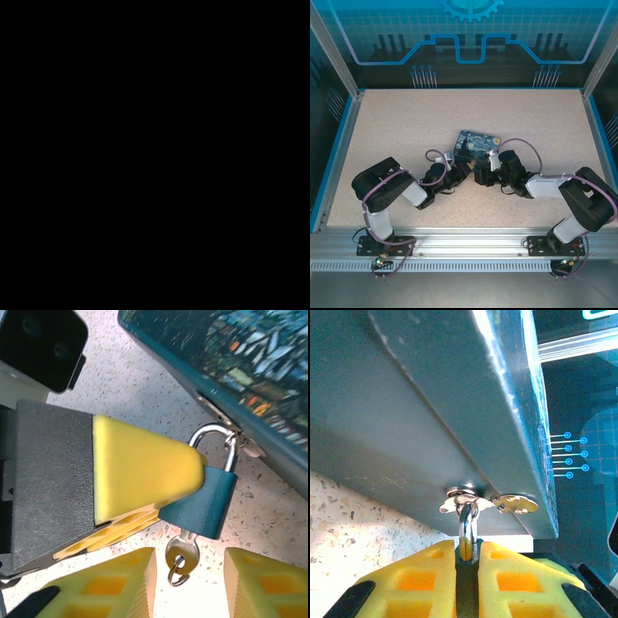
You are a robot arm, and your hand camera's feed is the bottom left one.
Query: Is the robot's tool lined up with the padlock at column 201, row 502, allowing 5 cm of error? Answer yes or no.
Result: yes
